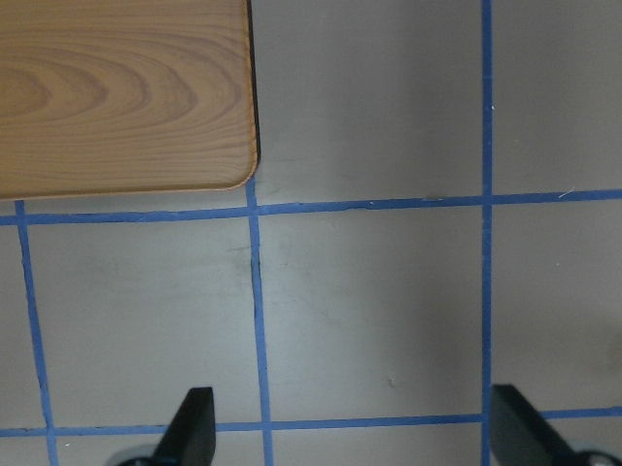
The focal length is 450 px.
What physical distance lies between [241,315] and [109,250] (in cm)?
15.3

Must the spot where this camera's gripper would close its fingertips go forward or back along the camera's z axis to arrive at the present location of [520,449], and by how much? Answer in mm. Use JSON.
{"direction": "back", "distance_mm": 37}

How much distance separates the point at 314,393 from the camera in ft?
1.603

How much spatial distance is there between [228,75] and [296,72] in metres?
0.067

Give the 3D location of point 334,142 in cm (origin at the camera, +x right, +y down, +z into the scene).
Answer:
(2.0, -9.1, 45.4)

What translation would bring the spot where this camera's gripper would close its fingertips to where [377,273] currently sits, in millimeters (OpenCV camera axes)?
(53, -15, 310)

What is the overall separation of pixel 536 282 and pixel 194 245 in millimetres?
360

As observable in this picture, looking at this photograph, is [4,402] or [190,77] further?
[4,402]

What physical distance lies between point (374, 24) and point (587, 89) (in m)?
0.221

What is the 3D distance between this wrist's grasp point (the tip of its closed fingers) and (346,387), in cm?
34.6

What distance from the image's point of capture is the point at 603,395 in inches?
19.15

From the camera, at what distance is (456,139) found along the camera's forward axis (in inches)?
17.81

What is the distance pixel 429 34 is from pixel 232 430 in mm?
463

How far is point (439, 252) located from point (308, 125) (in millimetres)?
188

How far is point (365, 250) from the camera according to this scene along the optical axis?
18.42 inches

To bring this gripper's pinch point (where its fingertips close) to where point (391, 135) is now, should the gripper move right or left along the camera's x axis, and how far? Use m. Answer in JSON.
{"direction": "right", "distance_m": 0.065}

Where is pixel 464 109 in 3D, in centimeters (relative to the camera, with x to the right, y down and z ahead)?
(14.8, -12.3, 44.8)

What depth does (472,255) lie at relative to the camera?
46.8cm

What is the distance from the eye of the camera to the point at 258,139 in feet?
1.477

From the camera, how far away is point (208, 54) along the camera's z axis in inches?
17.37

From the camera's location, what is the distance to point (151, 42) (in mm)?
440

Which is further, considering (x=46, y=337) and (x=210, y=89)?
(x=46, y=337)

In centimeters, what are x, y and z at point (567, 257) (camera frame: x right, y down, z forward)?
(26.2, 2.7, 46.7)

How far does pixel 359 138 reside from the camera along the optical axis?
1.486 feet
